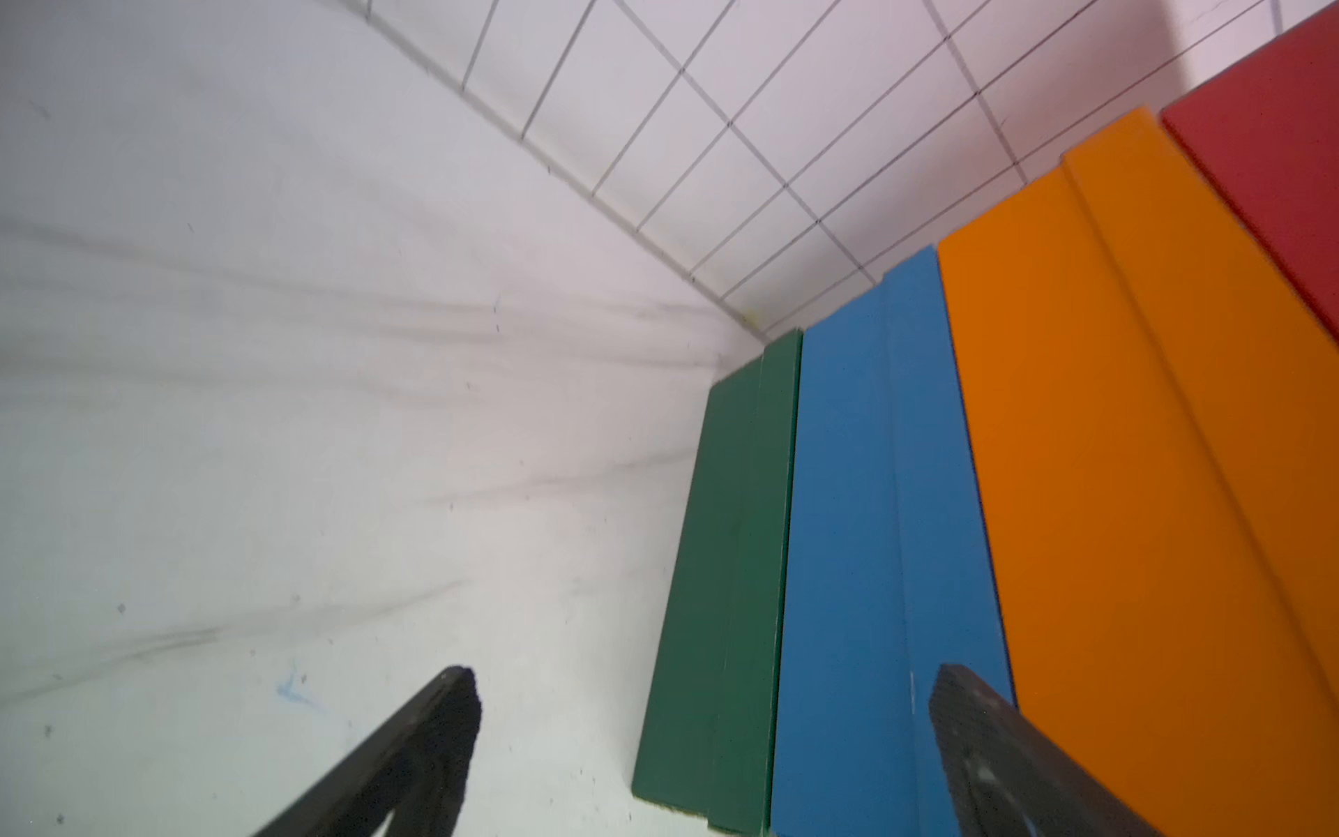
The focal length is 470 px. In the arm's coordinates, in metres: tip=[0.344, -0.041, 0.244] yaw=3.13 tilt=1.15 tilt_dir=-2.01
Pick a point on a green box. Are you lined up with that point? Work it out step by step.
Green box: at (717, 580)
Spot straight below the gripper: (387, 694)
Gap right in the picture: about 0.173 m
Gap up in the picture: about 0.065 m
Picture right, in the arm's axes = (cos(yaw), sin(yaw)) = (cos(3.13), sin(3.13)) = (-1.000, 0.012)
Picture up, in the arm's axes = (-sin(yaw), cos(yaw)) = (-0.012, -1.000)
Move = gap right * picture right + gap up * picture up = 0.173 * (-1.000, 0.012) + 0.065 * (-0.012, -1.000) = (-0.174, -0.063) m
New position = tip + move = (0.344, -0.041) + (-0.174, -0.063) = (0.170, -0.104) m
Distance to move = sqrt((-0.174)^2 + (-0.063)^2) = 0.185 m
Lined up (within 0.02 m)? 0.185 >= 0.02, so no
